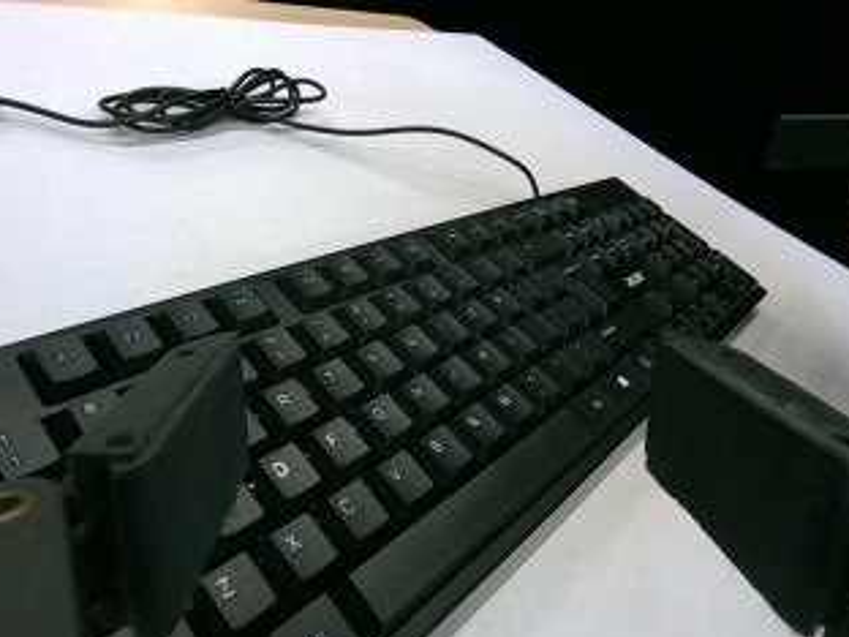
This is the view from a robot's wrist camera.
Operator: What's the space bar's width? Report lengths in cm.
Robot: 1.7 centimetres
